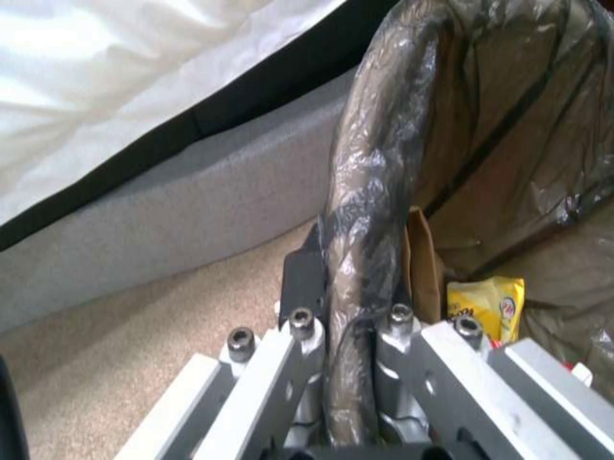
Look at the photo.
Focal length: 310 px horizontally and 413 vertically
Judging from the image, how far is the surface at (114, 115) from the surface at (76, 137)? Reply in plain English. About 41mm.
How far would I have to move to get from the surface at (476, 250) to the surface at (244, 31) in a straight line? Reply in plain English. ~274mm
distance from camera to the surface at (200, 221)? Reply in plain English. Roughly 476mm from the viewpoint.
Identify the one closer to the camera: the surface at (114, 115) or the surface at (476, 250). Reply in plain English. The surface at (476, 250) is in front.
Estimate the distance between the camera and the surface at (76, 137). Reply in plain English. It's 316mm away.
how far away is the surface at (503, 208) from the surface at (128, 130)
Reply in plain English. Somewhere around 364mm.
the surface at (503, 208) or the surface at (128, 130) nearer to camera
Reply in plain English. It's the surface at (503, 208).
